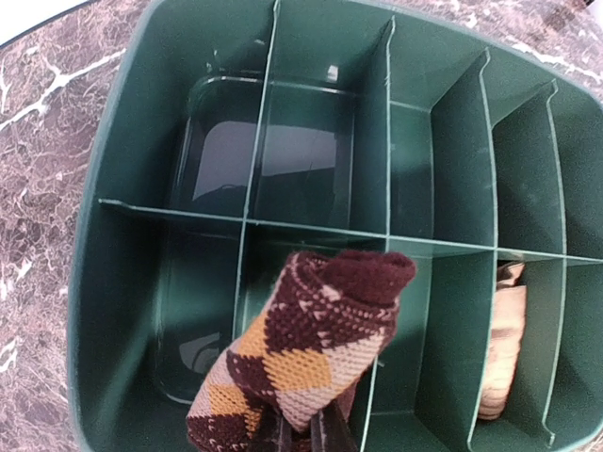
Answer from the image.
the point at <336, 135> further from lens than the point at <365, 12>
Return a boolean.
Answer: True
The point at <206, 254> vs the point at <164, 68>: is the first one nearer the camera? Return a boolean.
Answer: False
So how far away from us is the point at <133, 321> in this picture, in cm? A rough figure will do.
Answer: About 15 centimetres from the camera.
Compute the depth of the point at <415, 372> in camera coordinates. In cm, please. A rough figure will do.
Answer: It's 19 centimetres away.
